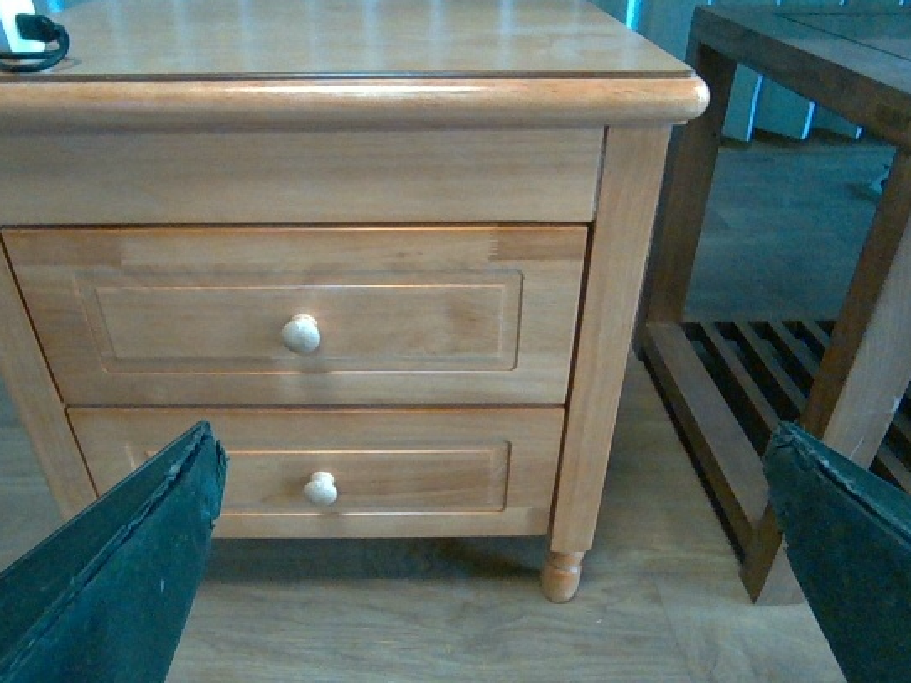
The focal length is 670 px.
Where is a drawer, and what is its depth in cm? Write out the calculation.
Location: (166, 314)
Edges: (33, 317), (576, 315)
Size in pixels = sqrt((576 - 33)^2 + (317 - 315)^2) = 543 px
Physical size: about 36.4 cm
Distance from the camera = focal length * physical size / size in pixels = 670 * 36.4 / 543 = 44.9 cm
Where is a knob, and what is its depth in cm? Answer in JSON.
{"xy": [319, 490], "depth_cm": 51.2}
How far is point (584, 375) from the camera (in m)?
0.475
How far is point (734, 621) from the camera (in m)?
0.616
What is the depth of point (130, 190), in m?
0.395
